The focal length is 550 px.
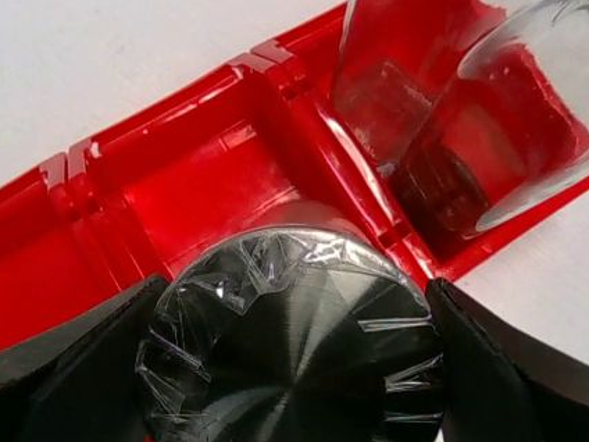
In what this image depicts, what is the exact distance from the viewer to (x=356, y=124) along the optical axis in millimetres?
280

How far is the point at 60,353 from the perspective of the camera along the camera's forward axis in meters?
0.091

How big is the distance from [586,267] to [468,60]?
222 mm

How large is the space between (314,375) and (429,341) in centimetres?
2.4

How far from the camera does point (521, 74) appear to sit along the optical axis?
0.162 m

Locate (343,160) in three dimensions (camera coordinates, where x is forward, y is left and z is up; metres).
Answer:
(0.267, -0.024, 0.029)

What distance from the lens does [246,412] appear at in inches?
4.14

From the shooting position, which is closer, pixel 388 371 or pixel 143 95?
pixel 388 371

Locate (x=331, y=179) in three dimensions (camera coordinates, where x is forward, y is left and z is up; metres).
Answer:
(0.268, -0.018, 0.020)

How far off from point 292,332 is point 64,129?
29.5 cm

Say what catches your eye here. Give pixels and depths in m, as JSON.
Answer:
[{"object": "red divided tray", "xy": [197, 153], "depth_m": 0.341}, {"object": "silver-capped shaker", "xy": [295, 395], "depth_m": 0.104}]

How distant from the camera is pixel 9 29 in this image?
0.364m

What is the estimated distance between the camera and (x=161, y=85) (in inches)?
14.09

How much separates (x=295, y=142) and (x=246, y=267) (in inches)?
7.35

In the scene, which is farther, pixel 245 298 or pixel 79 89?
pixel 79 89

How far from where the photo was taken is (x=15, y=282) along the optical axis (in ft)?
1.064

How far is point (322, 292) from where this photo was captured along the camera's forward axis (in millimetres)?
105

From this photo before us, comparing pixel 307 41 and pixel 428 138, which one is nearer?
pixel 428 138
